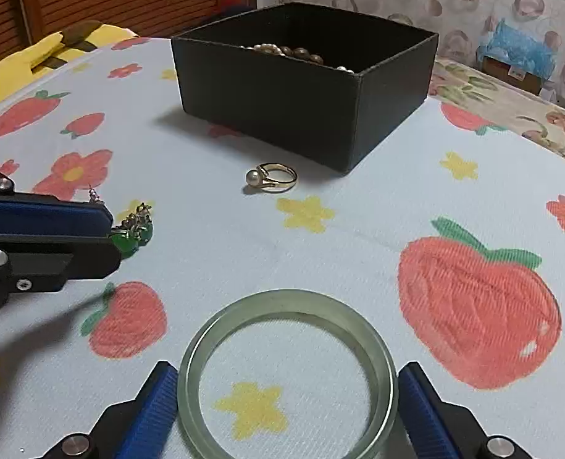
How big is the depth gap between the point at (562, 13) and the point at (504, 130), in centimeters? I'd say 99.1 cm.
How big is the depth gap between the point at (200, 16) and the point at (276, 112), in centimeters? I'd say 93.6 cm.
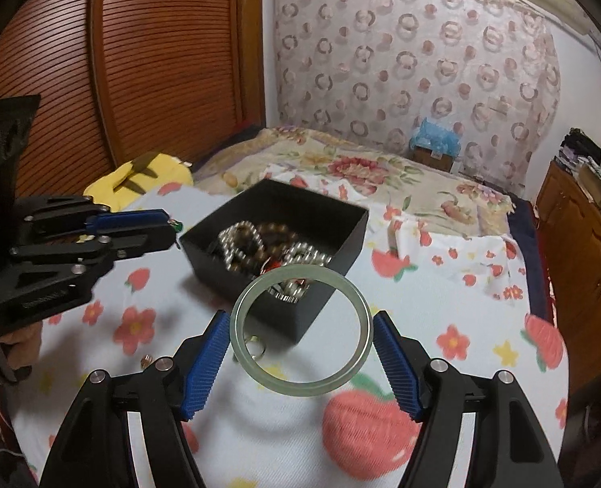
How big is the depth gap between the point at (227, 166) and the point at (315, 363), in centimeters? I'd say 76.9 cm.
